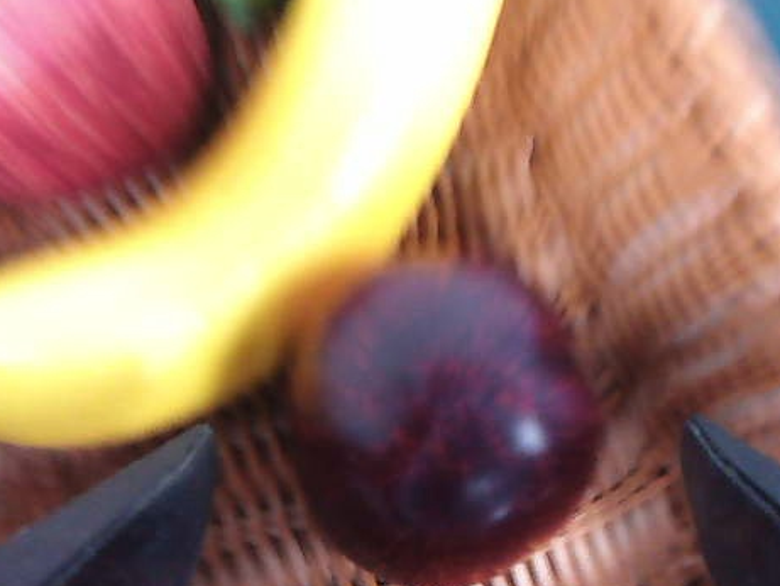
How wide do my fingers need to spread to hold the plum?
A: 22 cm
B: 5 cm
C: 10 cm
B: 5 cm
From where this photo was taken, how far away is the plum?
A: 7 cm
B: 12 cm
B: 12 cm
